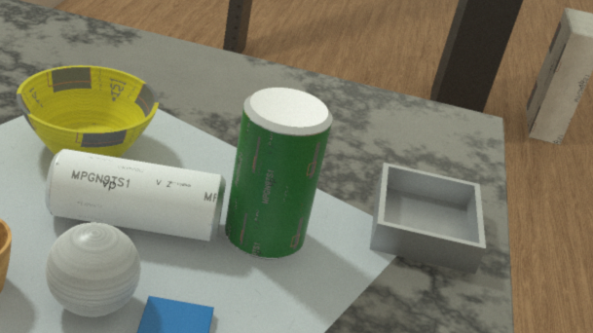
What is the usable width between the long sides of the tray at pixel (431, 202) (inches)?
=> approx. 3 inches
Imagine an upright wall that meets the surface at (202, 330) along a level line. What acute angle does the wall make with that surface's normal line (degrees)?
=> approx. 1°
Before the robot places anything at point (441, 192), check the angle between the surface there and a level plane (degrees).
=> approx. 90°
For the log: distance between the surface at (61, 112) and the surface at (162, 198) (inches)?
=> approx. 8 inches
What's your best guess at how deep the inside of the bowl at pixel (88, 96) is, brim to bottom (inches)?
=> approx. 2 inches
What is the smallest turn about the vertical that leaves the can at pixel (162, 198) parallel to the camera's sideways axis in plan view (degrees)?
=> approx. 2°
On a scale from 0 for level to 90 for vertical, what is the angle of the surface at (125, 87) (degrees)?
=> approx. 67°
